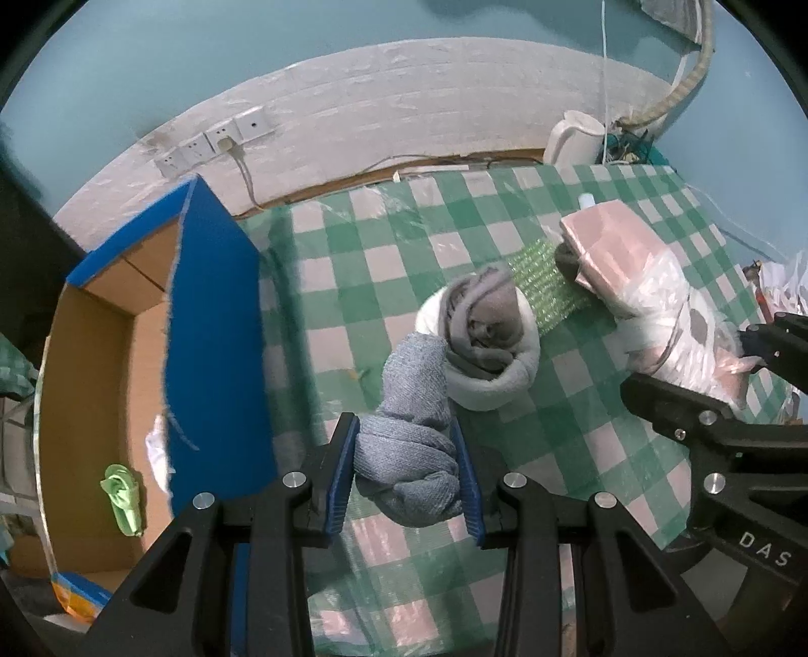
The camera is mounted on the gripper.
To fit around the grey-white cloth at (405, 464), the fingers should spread 1.3 inches.
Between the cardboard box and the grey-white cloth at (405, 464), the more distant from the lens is the cardboard box.
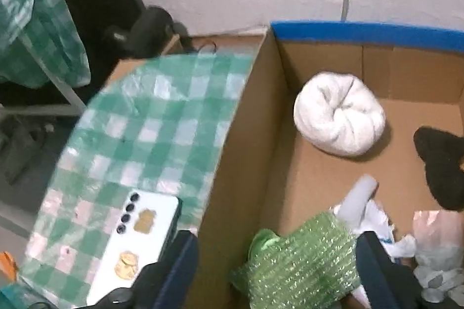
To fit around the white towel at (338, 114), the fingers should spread 3.4 inches.
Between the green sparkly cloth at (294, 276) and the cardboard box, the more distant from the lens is the cardboard box.
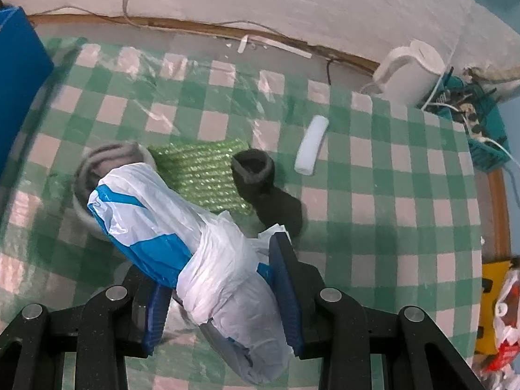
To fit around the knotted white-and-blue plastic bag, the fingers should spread 1.2 inches.
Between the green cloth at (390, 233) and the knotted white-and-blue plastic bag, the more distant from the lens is the green cloth.
